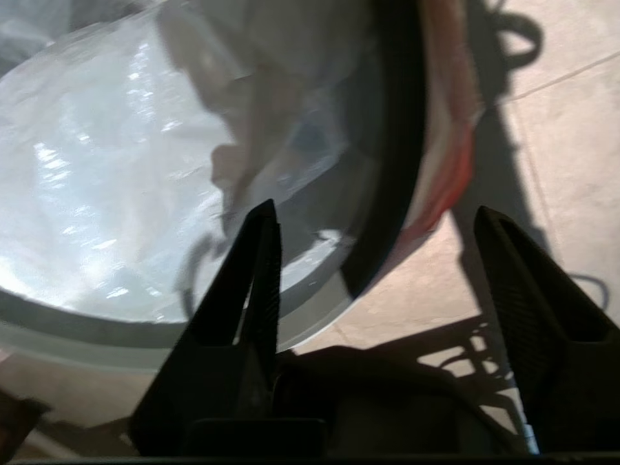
The estimated depth of point (541,186) from the camera is 42.7 cm.
The estimated depth of point (205,240) from the camera is 16.5 cm.
From the viewpoint of this photo, point (429,276) is 51.9 cm away.
The z-distance from the camera to point (538,64) is 35.9 cm.
The straight-line distance between point (354,176) and point (538,64) is 30.8 cm.
Behind point (520,26), at a greater camera distance, sits point (506,166), by 7.7 cm.
